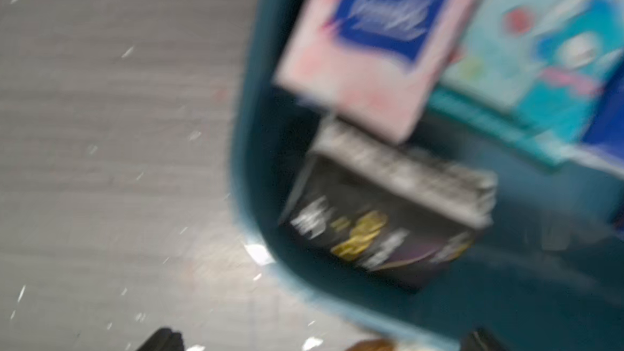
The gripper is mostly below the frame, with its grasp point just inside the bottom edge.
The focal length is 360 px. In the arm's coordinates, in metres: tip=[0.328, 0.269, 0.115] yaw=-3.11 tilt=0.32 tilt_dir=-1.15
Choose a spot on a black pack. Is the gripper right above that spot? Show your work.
Black pack: at (378, 227)
Spot straight below the gripper: (349, 261)
Error right in the image ≈ 0.011 m
Error up in the image ≈ 0.016 m
Image right, in the arm's axes = (cos(yaw), sin(yaw)) = (cos(-3.11), sin(-3.11)) = (-1.000, -0.032)
Image up, in the arm's axes = (-sin(yaw), cos(yaw)) = (0.032, -1.000)
Move = error right * image right + error up * image up = 0.011 * (-1.000, -0.032) + 0.016 * (0.032, -1.000) = (-0.010, -0.016) m
New position = tip + move = (0.328, 0.269) + (-0.010, -0.016) = (0.318, 0.253) m
Length of the move = sqrt((-0.010)^2 + (-0.016)^2) = 0.019 m
Lined up (within 0.02 m)? 0.019 < 0.02, so yes
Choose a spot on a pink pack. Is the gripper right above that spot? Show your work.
Pink pack: at (389, 0)
Spot straight below the gripper: (349, 261)
Error right in the image ≈ 0.012 m
Error up in the image ≈ 0.088 m
Image right, in the arm's axes = (cos(yaw), sin(yaw)) = (cos(-3.11), sin(-3.11)) = (-1.000, -0.032)
Image up, in the arm's axes = (-sin(yaw), cos(yaw)) = (0.032, -1.000)
Move = error right * image right + error up * image up = 0.012 * (-1.000, -0.032) + 0.088 * (0.032, -1.000) = (-0.009, -0.088) m
New position = tip + move = (0.328, 0.269) + (-0.009, -0.088) = (0.319, 0.181) m
Length of the move = sqrt((-0.009)^2 + (-0.088)^2) = 0.088 m
Lined up (within 0.02 m)? 0.088 >= 0.02, so no
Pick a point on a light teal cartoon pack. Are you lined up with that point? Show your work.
Light teal cartoon pack: at (556, 11)
Spot straight below the gripper: (349, 261)
Error right in the image ≈ 0.063 m
Error up in the image ≈ 0.084 m
Image right, in the arm's axes = (cos(yaw), sin(yaw)) = (cos(-3.11), sin(-3.11)) = (-1.000, -0.032)
Image up, in the arm's axes = (-sin(yaw), cos(yaw)) = (0.032, -1.000)
Move = error right * image right + error up * image up = 0.063 * (-1.000, -0.032) + 0.084 * (0.032, -1.000) = (-0.060, -0.086) m
New position = tip + move = (0.328, 0.269) + (-0.060, -0.086) = (0.268, 0.183) m
Length of the move = sqrt((-0.060)^2 + (-0.086)^2) = 0.105 m
Lined up (within 0.02 m)? 0.105 >= 0.02, so no
